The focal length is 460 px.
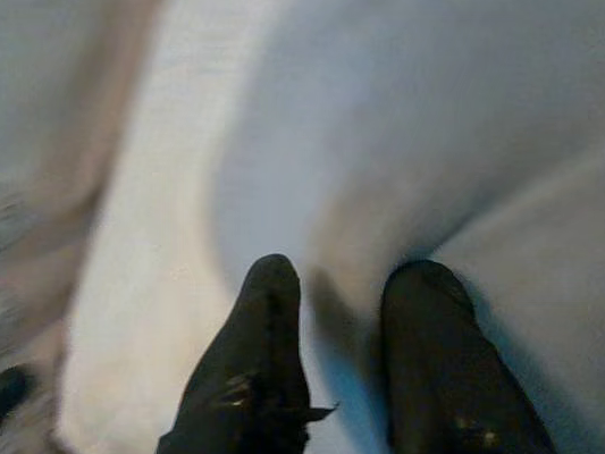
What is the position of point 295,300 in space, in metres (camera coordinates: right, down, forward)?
(-0.001, 0.013, 0.082)

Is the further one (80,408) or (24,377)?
(80,408)

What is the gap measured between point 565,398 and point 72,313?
0.524 meters

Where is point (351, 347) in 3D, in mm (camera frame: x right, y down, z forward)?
(9, 23, 88)

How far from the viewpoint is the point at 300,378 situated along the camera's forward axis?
71mm

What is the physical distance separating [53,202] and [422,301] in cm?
58.2

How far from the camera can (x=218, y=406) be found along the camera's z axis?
0.202 ft

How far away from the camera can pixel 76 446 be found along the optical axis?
1.533 feet

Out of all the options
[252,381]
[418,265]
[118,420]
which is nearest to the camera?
[252,381]

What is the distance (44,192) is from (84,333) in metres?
0.188

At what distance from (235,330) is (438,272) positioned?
39mm

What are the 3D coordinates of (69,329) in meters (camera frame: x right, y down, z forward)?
(-0.253, 0.112, 0.500)

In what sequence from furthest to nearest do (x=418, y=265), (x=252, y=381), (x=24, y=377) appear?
(x=24, y=377) > (x=418, y=265) > (x=252, y=381)

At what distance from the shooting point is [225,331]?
7.7 centimetres

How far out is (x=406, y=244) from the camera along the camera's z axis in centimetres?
9.4

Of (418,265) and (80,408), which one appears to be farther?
(80,408)

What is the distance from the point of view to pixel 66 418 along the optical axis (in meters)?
0.471

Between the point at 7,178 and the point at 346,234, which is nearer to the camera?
the point at 346,234

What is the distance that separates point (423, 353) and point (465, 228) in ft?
0.103

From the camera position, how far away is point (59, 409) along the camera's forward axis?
0.480 m

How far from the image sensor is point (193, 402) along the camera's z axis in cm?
6.7

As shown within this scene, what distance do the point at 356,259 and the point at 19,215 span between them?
0.556 meters

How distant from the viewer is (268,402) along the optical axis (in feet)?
0.207
